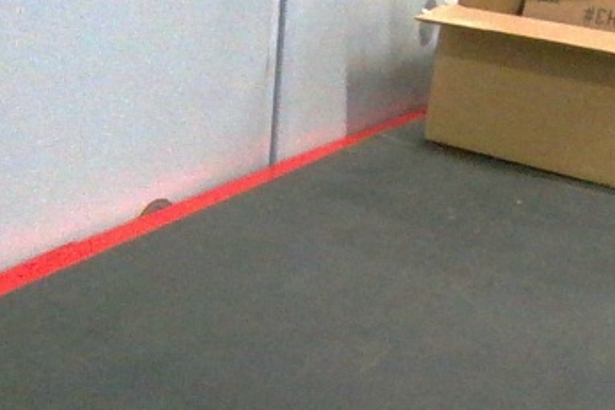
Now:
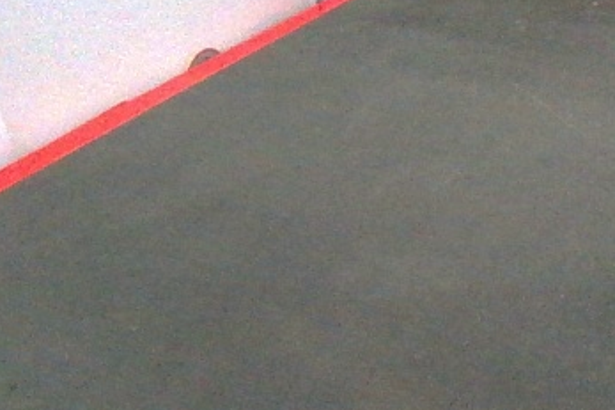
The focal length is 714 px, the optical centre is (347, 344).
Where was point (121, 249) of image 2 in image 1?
[48, 402]
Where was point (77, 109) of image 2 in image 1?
[24, 245]
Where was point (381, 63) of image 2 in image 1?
[323, 234]
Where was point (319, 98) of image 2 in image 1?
[261, 263]
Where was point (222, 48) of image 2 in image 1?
[175, 200]
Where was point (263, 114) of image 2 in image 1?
[205, 273]
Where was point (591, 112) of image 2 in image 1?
[507, 309]
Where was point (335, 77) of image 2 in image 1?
[278, 243]
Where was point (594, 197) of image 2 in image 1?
[503, 397]
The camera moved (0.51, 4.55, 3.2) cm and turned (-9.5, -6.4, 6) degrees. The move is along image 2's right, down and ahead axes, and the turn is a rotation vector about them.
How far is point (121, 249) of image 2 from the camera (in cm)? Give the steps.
In image 1: (48, 402)
Lens distortion: small
With the camera's turn undone = (48, 402) rotated by (9.5, 6.4, -6) degrees = (140, 309)
Shift in y = 309 − 249 = 60 px
Pixels from centre = 309 − 344 = -35 px
Depth = (focal length × move down − pixels from centre × move ahead) ÷ shift = (714 × 4.55 − (-35) × 3.2) ÷ 60 = (3248.7 − (-112)) ÷ 60 = 3360.7 ÷ 60 = 56.0 cm
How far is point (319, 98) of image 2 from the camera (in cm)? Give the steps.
In image 1: (261, 263)
Lens distortion: small
With the camera's turn undone = (261, 263) rotated by (9.5, 6.4, -6) degrees = (325, 147)
Shift in y = 147 − 98 = 49 px
Pixels from centre = 147 − 344 = -197 px
Depth = (focal length × move down − pixels from centre × move ahead) ÷ shift = (714 × 4.55 − (-197) × 3.2) ÷ 49 = (3248.7 − (-630.4)) ÷ 49 = 3879.1 ÷ 49 = 79.2 cm
